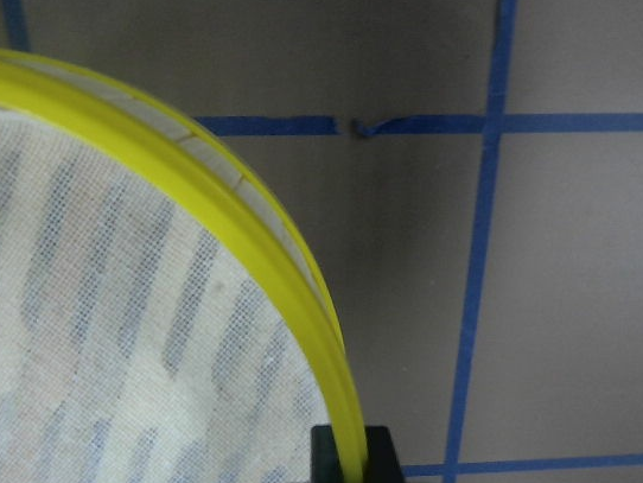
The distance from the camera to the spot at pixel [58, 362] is 0.159 m.
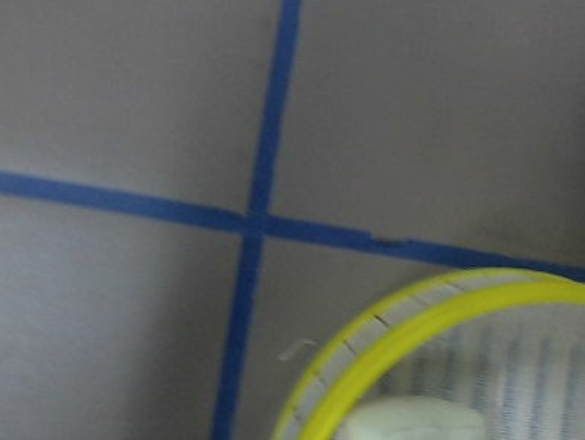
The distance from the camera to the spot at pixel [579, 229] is 0.339 m.
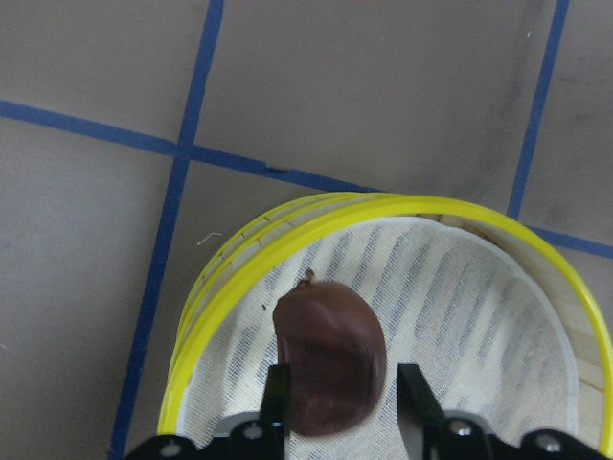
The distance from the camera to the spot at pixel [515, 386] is 0.250 m.
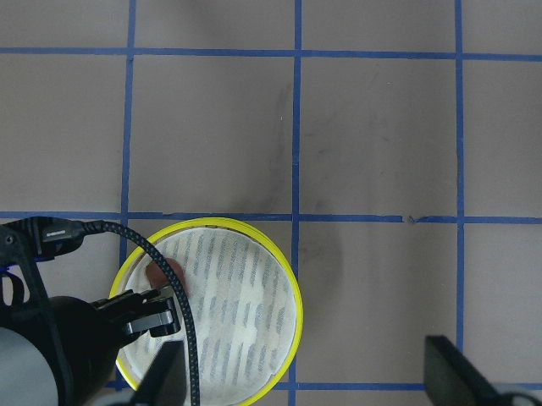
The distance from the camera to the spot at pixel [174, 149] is 0.564 m.
